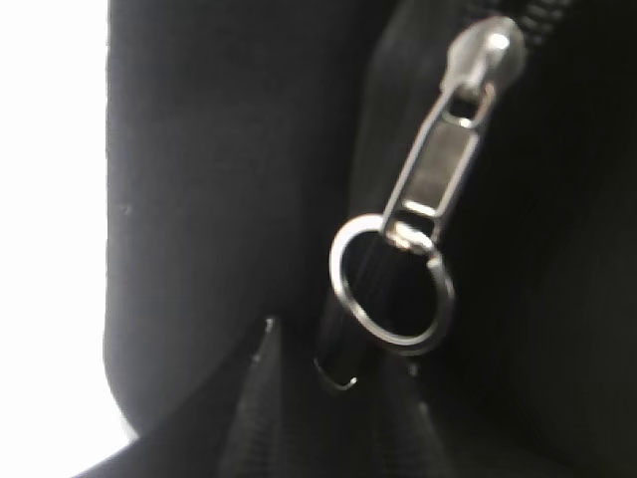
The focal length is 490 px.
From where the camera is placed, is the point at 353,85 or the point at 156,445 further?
the point at 353,85

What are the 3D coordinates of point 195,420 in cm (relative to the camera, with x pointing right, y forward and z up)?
(-1.9, 7.5, -3.0)

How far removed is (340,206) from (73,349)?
102 millimetres

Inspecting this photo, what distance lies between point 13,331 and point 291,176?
4.37 inches

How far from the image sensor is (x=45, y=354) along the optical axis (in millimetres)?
153

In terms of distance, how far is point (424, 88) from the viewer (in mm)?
99

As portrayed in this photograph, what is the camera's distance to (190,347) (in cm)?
13.1

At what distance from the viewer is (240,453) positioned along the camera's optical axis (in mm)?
67

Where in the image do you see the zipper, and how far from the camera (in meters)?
[438,190], 0.097 meters

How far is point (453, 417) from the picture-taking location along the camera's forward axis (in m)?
0.076

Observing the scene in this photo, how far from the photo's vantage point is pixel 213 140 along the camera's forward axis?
111 millimetres

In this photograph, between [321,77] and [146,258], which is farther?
[146,258]

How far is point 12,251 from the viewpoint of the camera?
0.180 m

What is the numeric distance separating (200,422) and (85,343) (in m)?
0.099

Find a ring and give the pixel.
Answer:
(390,285)

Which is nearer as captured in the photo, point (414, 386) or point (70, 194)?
point (414, 386)

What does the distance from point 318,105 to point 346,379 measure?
6.0cm

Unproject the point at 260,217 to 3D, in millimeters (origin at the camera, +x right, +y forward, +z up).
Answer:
(-14, 116, 1)

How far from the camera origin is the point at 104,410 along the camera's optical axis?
14.2 centimetres
